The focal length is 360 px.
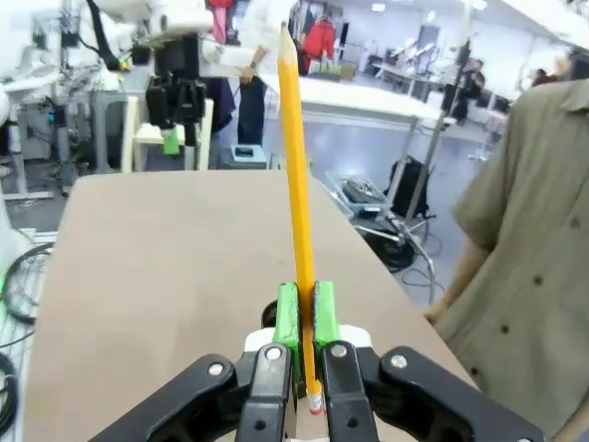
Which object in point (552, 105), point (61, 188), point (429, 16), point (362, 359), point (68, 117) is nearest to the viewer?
point (362, 359)

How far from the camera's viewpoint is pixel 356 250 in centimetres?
68.7

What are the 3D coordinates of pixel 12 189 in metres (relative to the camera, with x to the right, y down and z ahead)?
(-2.069, -0.237, 2.075)

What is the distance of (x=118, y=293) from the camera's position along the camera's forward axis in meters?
0.490

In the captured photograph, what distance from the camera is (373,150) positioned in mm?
3939

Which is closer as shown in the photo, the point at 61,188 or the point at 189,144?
the point at 189,144

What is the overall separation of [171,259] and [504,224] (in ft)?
1.744

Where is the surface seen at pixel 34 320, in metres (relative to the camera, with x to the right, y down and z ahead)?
(-0.490, 0.183, 0.538)

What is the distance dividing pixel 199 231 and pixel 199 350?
273 millimetres

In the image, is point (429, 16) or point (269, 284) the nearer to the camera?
point (269, 284)

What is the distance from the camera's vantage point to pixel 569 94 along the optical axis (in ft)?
1.214

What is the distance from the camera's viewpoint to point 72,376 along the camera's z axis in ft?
1.162

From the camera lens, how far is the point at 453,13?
4.422 metres

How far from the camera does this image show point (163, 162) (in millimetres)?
2692

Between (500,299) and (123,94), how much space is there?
223.9 cm

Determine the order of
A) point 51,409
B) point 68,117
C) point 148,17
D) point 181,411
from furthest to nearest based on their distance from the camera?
point 68,117, point 148,17, point 51,409, point 181,411

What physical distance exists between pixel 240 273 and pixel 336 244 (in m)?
0.208

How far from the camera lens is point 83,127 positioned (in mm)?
2065

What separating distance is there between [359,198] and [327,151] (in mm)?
1214

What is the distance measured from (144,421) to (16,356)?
0.627 m

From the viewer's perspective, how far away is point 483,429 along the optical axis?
6.4 cm

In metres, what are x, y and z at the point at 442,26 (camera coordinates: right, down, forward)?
(2.233, -2.972, 4.626)

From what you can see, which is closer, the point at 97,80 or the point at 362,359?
the point at 362,359
